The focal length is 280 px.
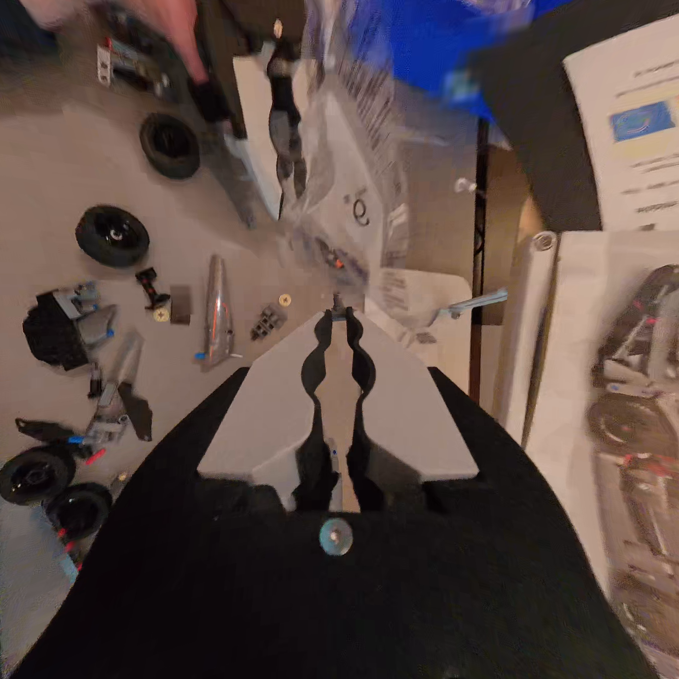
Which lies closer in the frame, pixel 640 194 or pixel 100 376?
pixel 640 194

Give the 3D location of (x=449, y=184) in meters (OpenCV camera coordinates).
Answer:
(0.147, -0.207, 0.380)

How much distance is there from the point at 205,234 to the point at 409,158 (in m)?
0.262

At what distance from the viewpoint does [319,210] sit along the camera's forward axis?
226mm

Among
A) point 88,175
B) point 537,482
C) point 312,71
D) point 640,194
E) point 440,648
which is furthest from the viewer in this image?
point 88,175

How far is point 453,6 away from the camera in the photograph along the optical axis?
0.254 metres

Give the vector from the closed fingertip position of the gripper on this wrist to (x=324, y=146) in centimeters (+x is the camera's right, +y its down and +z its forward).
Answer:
(-1.1, -11.2, 3.4)

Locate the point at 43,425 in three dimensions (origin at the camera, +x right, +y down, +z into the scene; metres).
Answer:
(-0.241, 0.070, 0.232)

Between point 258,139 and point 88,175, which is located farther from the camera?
point 88,175

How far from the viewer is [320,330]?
11.6 cm

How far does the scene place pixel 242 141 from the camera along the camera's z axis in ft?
0.659

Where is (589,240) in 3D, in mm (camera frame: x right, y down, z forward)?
(158, -63, 181)

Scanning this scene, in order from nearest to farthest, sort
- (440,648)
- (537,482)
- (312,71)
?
(440,648) → (537,482) → (312,71)

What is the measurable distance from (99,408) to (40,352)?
6.1 cm

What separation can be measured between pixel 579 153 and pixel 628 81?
0.059 metres

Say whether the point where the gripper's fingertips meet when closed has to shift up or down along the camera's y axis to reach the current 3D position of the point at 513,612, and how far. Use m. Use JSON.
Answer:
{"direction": "down", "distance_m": 0.055}

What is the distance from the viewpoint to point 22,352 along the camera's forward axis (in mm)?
227

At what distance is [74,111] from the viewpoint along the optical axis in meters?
0.231

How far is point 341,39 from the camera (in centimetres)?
13.5

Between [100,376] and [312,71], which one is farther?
[100,376]

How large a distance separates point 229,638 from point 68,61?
0.382m

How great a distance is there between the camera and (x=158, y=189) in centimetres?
25.7

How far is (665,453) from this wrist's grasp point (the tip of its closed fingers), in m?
0.203

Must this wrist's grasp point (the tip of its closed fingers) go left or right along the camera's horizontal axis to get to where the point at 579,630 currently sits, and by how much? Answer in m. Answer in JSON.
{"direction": "right", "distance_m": 0.033}

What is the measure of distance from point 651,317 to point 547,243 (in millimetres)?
72

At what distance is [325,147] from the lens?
18.7 cm

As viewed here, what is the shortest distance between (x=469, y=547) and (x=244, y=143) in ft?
0.811
